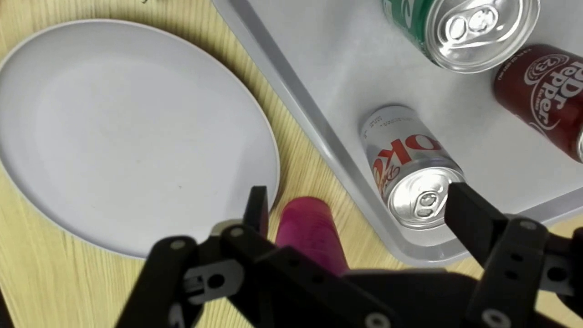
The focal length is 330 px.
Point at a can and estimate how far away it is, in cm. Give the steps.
Location: (416, 170)
Endpoints: (379, 192), (439, 143)
Apparent span = sqrt((439 - 379)**2 + (192 - 143)**2) = 77 px
Real span ~ 5.6 cm
Distance = focal length * real span / apparent span = 330 * 5.6 / 77 = 24.0 cm
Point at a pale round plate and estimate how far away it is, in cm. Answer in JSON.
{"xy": [138, 147], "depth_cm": 32.4}
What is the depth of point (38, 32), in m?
0.265
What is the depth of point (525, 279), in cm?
8.6
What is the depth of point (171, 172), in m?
0.340
